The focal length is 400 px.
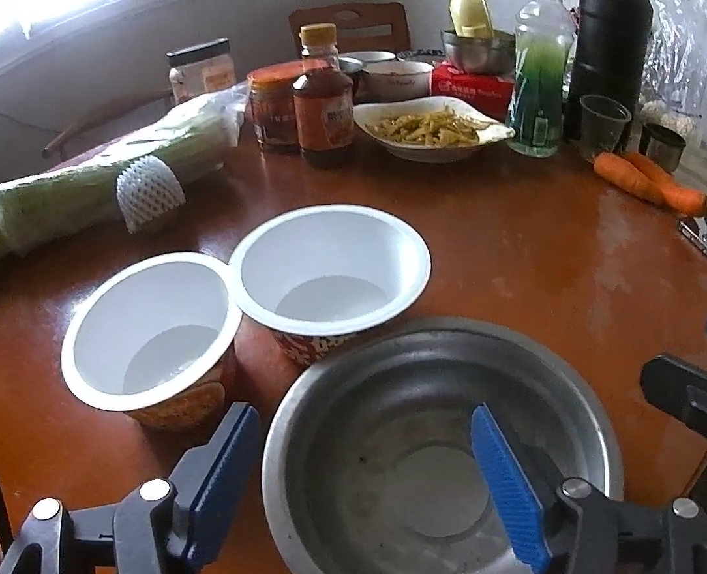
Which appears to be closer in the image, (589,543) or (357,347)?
(589,543)

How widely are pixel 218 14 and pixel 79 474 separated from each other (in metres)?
1.396

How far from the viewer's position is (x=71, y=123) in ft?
3.258

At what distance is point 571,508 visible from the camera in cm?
6.4

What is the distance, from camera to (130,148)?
349 mm

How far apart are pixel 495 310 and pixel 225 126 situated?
313 millimetres

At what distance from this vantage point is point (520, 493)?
0.073 meters

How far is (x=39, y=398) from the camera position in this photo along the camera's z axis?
0.211 m

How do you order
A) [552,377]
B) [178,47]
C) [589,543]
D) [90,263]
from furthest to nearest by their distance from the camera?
[178,47] → [90,263] → [552,377] → [589,543]

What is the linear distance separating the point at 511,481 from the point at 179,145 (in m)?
0.388

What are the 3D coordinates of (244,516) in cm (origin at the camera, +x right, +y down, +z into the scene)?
(-5.3, 10.8, 16.3)

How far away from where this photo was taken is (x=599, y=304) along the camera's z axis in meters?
0.251

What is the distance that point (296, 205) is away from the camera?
1.189 ft

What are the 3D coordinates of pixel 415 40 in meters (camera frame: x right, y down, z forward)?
(0.206, -0.857, 1.189)

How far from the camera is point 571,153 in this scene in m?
0.442

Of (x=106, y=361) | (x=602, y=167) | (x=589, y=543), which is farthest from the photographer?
(x=602, y=167)

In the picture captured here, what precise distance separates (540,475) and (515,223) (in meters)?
0.286

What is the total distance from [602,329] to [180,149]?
394 millimetres

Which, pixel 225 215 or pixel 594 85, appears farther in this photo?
pixel 594 85

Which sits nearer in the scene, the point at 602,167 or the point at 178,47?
the point at 602,167

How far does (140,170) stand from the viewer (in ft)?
1.010

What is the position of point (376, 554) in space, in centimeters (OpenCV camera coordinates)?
(0.9, 11.5, 14.4)

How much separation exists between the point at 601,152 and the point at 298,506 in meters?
0.485
